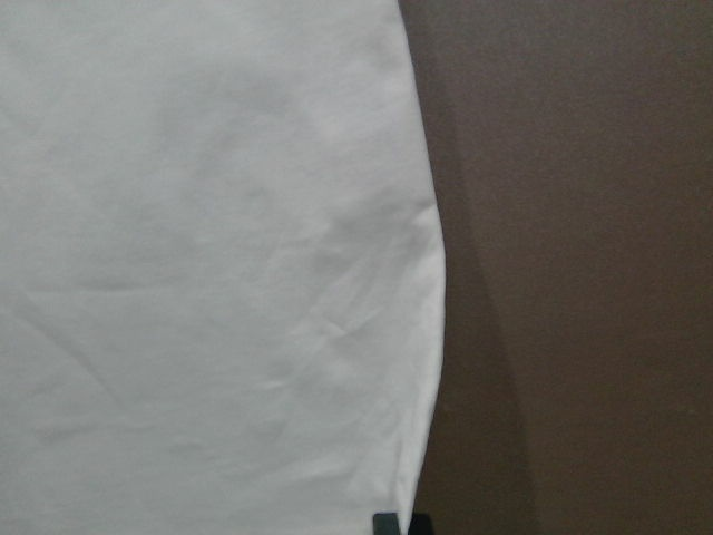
[request] distance camera the spot at (416, 259)
Use a full sentence.
[reply] The estimated depth of the spot at (416, 259) from the camera is 0.169 m.
[request] Depth reading at the spot at (604, 464)? Use a full sentence.
[reply] The spot at (604, 464) has a depth from the camera of 0.161 m.
[request] Which is further off, the spot at (510, 470) or the spot at (18, 115)? Use a full sentence.
[reply] Of the two, the spot at (510, 470) and the spot at (18, 115), the farther is the spot at (18, 115).
[request] distance from camera to the spot at (237, 396)? Use a full sentence.
[reply] The camera is separated from the spot at (237, 396) by 0.176 m.
[request] depth from camera for the spot at (471, 415)
Use a full sentence.
[reply] From the lens, the spot at (471, 415) is about 0.166 m away.
[request] The spot at (81, 37) is how far from the camera? Use a full sentence.
[reply] The spot at (81, 37) is at a depth of 0.189 m.
[request] Length of the straight line joining the spot at (510, 470) and the spot at (81, 37)? Use a full sentence.
[reply] The 3D distance between the spot at (510, 470) and the spot at (81, 37) comes to 0.214 m.
